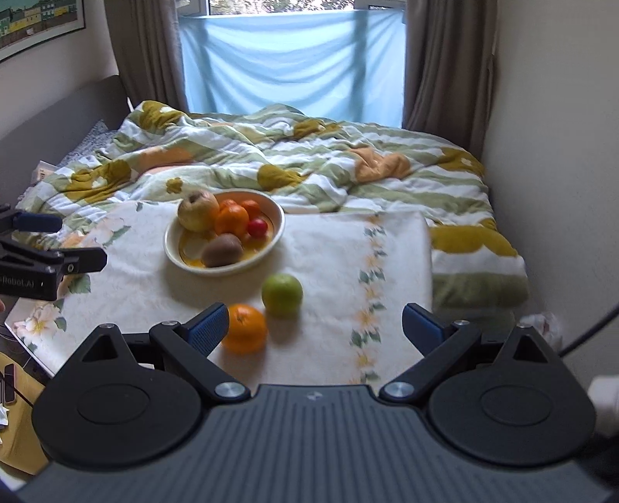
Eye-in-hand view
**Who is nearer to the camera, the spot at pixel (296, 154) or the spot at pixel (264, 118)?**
spot at pixel (296, 154)

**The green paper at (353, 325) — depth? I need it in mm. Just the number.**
not in the image

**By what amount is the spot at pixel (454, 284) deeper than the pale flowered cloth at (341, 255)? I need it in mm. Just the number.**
102

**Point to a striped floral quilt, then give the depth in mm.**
(310, 163), 1009 mm

